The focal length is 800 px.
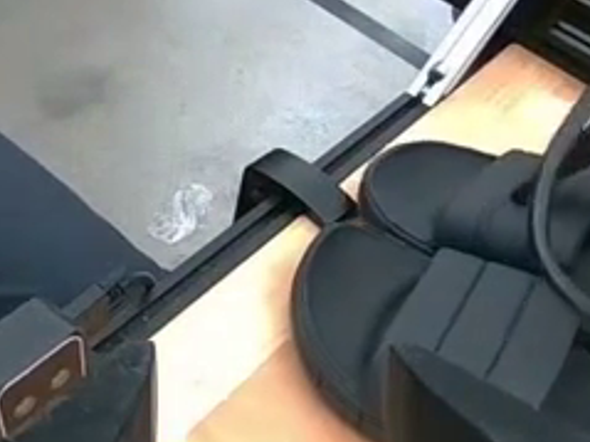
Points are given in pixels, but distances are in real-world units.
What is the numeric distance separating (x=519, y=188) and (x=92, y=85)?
1.407 meters

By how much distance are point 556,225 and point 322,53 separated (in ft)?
5.202

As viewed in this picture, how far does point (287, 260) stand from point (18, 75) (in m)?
1.411

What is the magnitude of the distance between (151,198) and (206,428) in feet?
3.950

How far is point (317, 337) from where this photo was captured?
1.158ft

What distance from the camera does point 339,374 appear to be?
34.2 centimetres

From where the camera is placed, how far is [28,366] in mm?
288

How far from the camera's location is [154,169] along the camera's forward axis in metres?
1.564

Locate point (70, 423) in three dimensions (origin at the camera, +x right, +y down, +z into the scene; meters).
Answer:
(-0.022, 0.020, 0.075)

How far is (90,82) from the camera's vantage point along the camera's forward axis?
1.683 m

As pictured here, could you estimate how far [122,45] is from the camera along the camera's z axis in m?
1.783

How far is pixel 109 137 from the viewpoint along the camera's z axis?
1.593 m

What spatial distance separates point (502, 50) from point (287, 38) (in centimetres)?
139.7

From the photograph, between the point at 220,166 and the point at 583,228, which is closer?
the point at 583,228

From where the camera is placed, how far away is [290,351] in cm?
37.8

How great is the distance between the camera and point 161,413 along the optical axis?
1.120 ft

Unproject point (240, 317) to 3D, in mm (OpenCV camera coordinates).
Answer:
(-27, 46, 384)

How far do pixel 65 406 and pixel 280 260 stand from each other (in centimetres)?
33.4

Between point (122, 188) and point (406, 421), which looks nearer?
point (406, 421)

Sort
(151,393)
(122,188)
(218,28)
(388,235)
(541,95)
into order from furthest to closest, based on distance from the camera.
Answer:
(218,28), (122,188), (541,95), (388,235), (151,393)

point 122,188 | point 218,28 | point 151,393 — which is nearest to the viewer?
point 151,393

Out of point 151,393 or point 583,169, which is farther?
point 583,169

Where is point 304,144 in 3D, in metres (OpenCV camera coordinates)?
(0.015, -0.159, 1.701)
